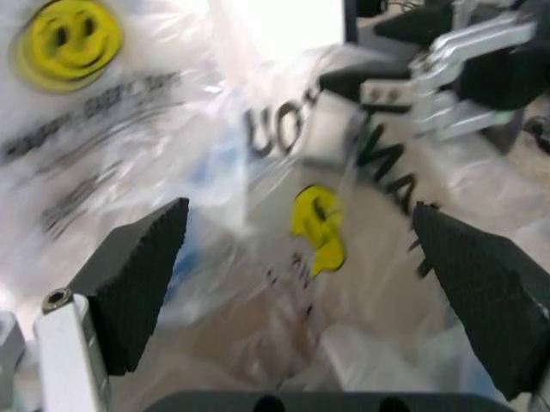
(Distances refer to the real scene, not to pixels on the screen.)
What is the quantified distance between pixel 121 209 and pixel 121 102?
106 mm

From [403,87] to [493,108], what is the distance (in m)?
0.046

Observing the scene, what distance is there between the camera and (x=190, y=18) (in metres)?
0.304

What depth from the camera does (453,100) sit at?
0.146 metres

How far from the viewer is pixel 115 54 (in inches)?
13.33

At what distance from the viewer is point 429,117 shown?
0.488ft

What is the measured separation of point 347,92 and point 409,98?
0.126 feet

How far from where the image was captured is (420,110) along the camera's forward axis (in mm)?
149

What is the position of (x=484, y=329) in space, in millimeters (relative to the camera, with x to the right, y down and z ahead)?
(65, 28, 86)

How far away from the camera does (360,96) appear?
0.566ft

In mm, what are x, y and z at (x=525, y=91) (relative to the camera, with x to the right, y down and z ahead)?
(126, -43, 139)

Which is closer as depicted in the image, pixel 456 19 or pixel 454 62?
pixel 454 62

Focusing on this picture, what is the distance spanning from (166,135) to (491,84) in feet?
1.172

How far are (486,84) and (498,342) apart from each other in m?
0.107

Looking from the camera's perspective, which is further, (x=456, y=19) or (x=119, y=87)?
(x=119, y=87)

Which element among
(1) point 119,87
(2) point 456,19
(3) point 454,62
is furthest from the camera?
(1) point 119,87

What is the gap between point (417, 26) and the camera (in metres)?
0.238

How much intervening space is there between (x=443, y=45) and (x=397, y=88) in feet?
0.084

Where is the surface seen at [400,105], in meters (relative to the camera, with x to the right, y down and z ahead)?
(0.072, -0.043, 0.157)

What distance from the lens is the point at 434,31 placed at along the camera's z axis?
0.232m

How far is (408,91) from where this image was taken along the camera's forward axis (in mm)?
150

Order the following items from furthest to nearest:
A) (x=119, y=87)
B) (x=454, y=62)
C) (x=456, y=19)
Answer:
(x=119, y=87), (x=456, y=19), (x=454, y=62)
